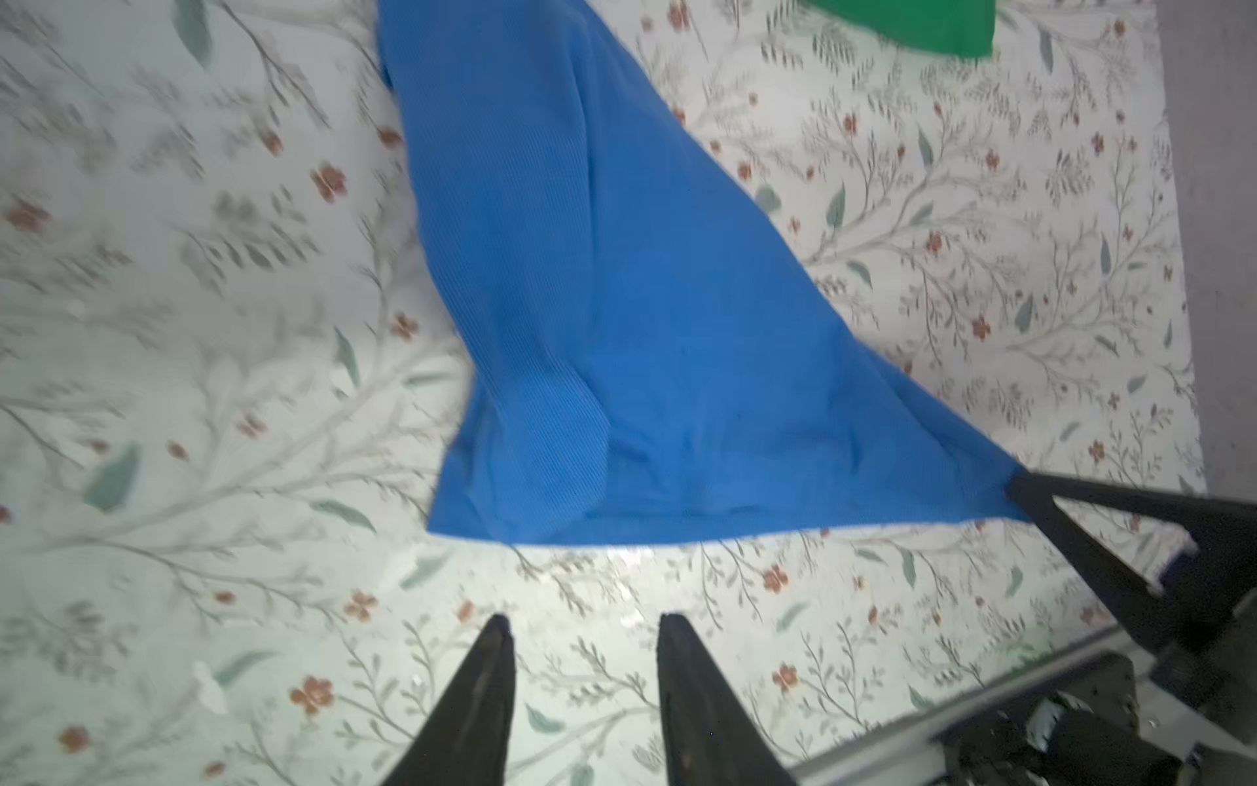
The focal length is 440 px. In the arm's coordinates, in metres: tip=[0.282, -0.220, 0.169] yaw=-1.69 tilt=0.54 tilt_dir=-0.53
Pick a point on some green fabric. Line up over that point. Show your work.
Green fabric: at (936, 25)
Going straight down, the gripper lands at: (523, 496)
Gap right in the picture ≈ 0.281 m
Gap up in the picture ≈ 0.288 m
Picture right, in the arm's axes = (cos(yaw), sin(yaw)) = (cos(-1.69), sin(-1.69)) = (-0.119, -0.993)
Picture up, in the arm's axes = (-sin(yaw), cos(yaw)) = (0.993, -0.119)
Move = gap right × picture right + gap up × picture up = 0.281 × (-0.119, -0.993) + 0.288 × (0.993, -0.119) = (0.253, -0.313) m
Target = tip + move = (0.282, -0.220) + (0.253, -0.313) = (0.535, -0.533) m
Distance to move = √(0.253² + (-0.313)²) = 0.402 m
Lined up before moving (within 0.02 m)? 0.402 ≥ 0.02, so no
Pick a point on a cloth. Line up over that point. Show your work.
Cloth: at (656, 421)
Going straight down, the gripper lands at: (523, 496)
Gap right in the picture ≈ 0.081 m
Gap up in the picture ≈ 0.038 m
Picture right, in the arm's axes = (cos(yaw), sin(yaw)) = (cos(-1.69), sin(-1.69)) = (-0.119, -0.993)
Picture up, in the arm's axes = (-sin(yaw), cos(yaw)) = (0.993, -0.119)
Move = gap right × picture right + gap up × picture up = 0.081 × (-0.119, -0.993) + 0.038 × (0.993, -0.119) = (0.028, -0.085) m
Target = tip + move = (0.282, -0.220) + (0.028, -0.085) = (0.310, -0.305) m
Distance to move = √(0.028² + (-0.085)²) = 0.089 m
Lined up before moving (within 0.02 m)? 0.089 ≥ 0.02, so no
